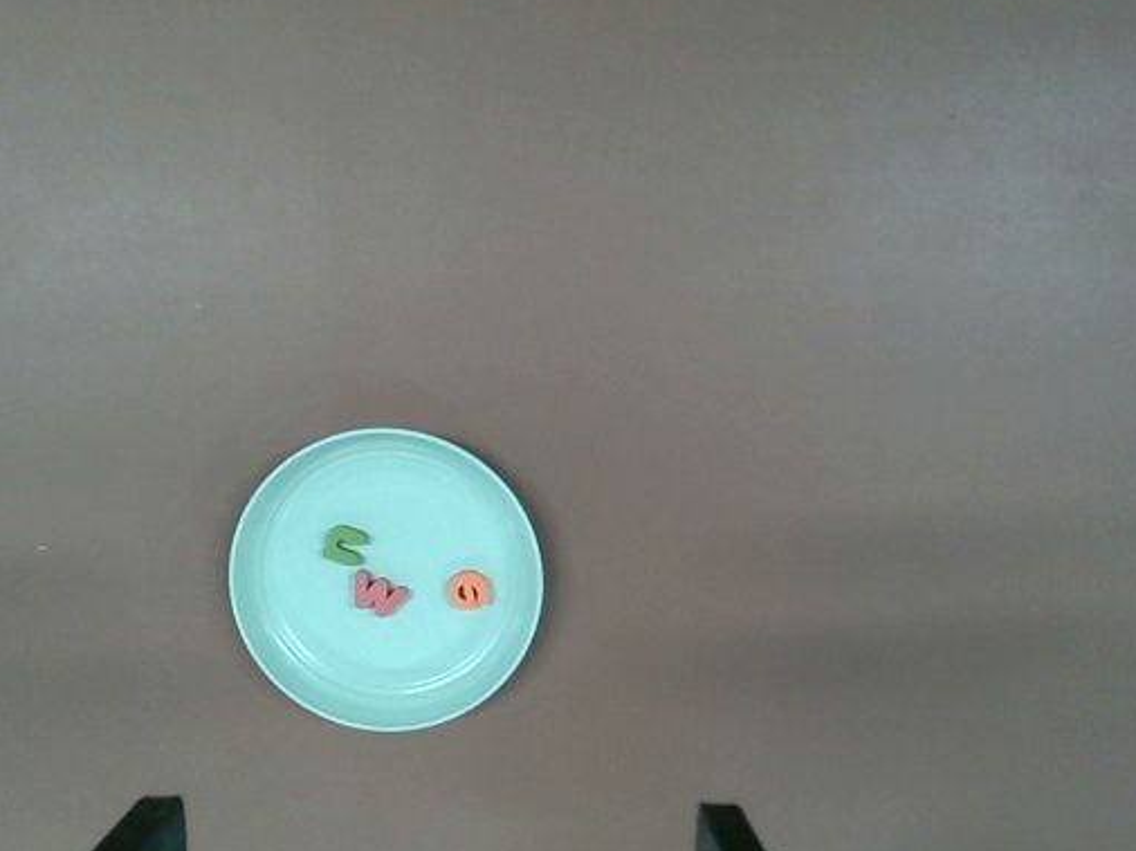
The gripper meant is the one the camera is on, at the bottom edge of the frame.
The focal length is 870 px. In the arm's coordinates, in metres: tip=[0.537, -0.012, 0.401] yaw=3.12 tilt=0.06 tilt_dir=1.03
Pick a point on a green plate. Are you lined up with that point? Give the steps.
Green plate: at (346, 665)
Where the gripper would land: (499, 500)
Error right in the image ≈ -0.104 m
Error up in the image ≈ -0.112 m
Image right, in the arm's axes = (cos(yaw), sin(yaw)) = (cos(3.12), sin(3.12)) = (-1.000, 0.022)
Image up, in the arm's axes = (-sin(yaw), cos(yaw)) = (-0.022, -1.000)
Move = error right · image right + error up · image up = -0.104 · (-1.000, 0.022) + (-0.112) · (-0.022, -1.000) = (0.106, 0.110) m
Target = tip + move = (0.537, -0.012) + (0.106, 0.110) = (0.643, 0.098) m
Distance to move = √(0.106² + 0.110²) = 0.153 m
Lined up (within 0.02 m)? 0.153 ≥ 0.02, so no
